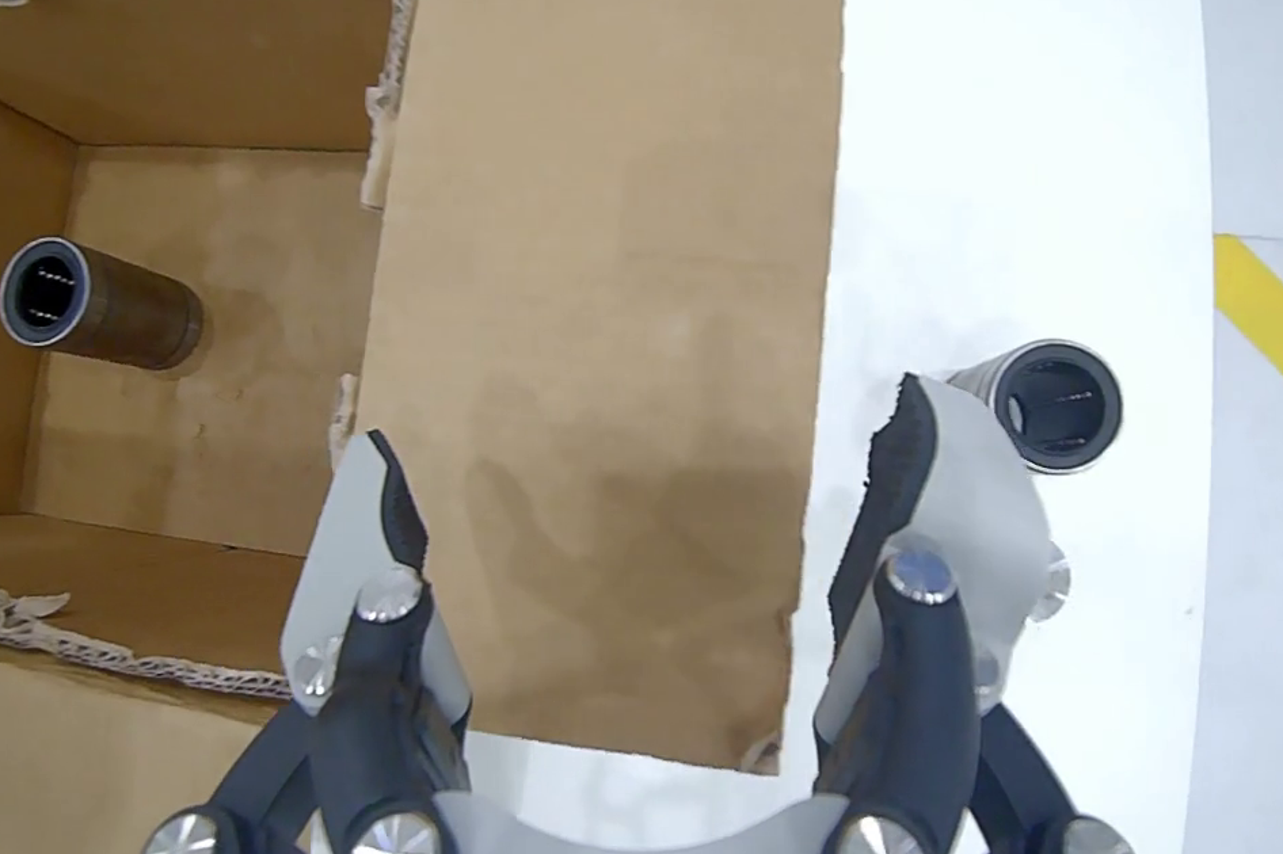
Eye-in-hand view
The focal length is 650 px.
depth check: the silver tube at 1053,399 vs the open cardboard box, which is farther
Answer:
the silver tube
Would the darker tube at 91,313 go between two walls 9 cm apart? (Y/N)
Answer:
Y
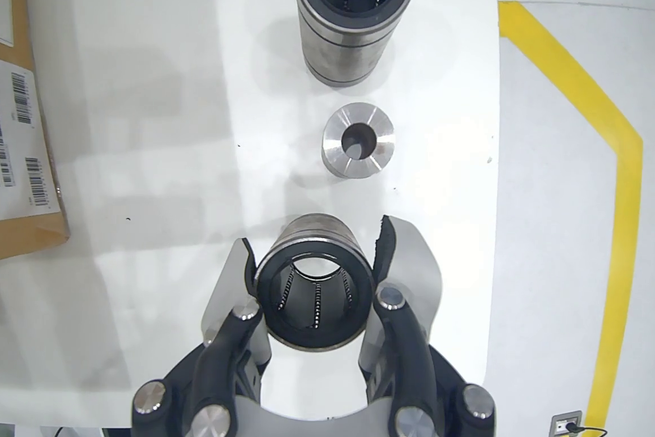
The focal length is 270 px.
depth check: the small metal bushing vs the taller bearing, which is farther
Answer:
the small metal bushing
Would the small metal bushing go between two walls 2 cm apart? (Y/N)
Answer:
N
